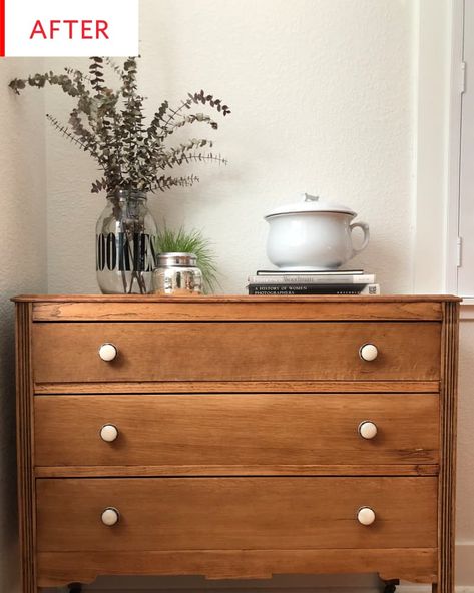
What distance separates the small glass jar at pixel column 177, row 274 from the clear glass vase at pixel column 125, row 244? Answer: Close to 0.5 ft.
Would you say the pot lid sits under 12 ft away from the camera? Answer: Yes.
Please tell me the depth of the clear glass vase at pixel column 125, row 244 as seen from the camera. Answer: 5.9 ft, roughly.
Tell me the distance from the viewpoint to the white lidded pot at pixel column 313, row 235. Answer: Depth: 5.9 ft.
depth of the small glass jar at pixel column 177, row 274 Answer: Looks like 5.7 ft.
